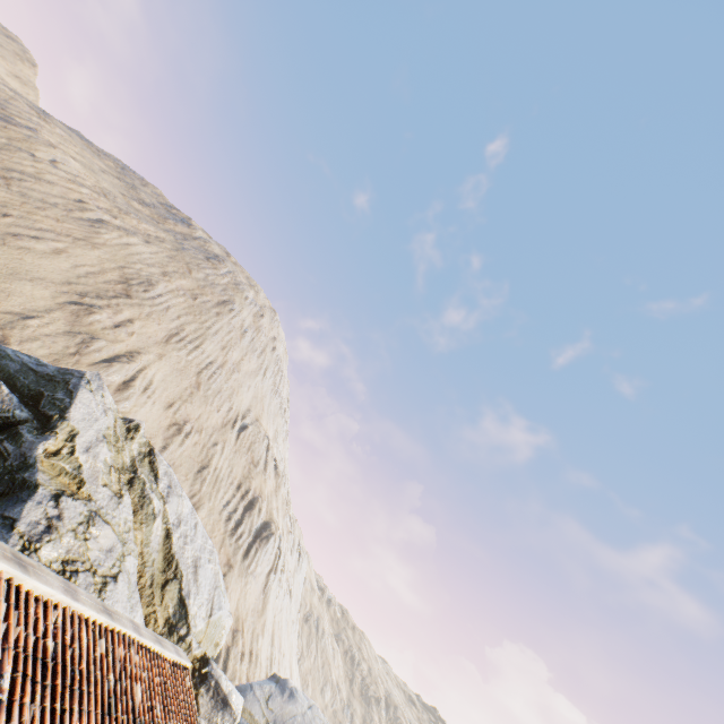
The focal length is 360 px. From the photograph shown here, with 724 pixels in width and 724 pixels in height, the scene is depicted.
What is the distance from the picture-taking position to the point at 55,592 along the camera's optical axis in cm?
443

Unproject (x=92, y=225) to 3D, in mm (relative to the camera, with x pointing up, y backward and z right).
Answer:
(15168, -40281, -30022)

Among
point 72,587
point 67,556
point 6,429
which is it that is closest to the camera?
point 72,587

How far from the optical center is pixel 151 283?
144 feet

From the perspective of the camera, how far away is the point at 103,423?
13953mm

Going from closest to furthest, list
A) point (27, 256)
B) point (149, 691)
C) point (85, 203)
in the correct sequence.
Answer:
point (149, 691) < point (27, 256) < point (85, 203)

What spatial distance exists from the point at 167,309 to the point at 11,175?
17.8 m

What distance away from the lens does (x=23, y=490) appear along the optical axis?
1032cm

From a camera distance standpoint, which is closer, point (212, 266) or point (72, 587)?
point (72, 587)

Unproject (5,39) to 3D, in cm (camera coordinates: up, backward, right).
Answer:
(6630, -7431, -7327)

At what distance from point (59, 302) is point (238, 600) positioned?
3062 centimetres

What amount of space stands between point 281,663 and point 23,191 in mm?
53452

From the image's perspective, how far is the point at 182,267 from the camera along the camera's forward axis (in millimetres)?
54500

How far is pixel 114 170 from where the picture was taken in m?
64.6

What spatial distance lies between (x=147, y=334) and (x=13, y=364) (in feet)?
88.7

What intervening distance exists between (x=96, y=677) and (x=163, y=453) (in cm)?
3301

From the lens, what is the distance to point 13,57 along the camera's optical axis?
72.3 metres

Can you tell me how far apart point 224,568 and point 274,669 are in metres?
11.4

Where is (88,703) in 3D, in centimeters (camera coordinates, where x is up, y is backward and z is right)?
(-411, -437, -330)

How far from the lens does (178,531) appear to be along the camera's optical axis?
1509 centimetres

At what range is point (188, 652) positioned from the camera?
1296 cm

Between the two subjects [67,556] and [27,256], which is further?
[27,256]

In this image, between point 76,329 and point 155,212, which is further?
point 155,212
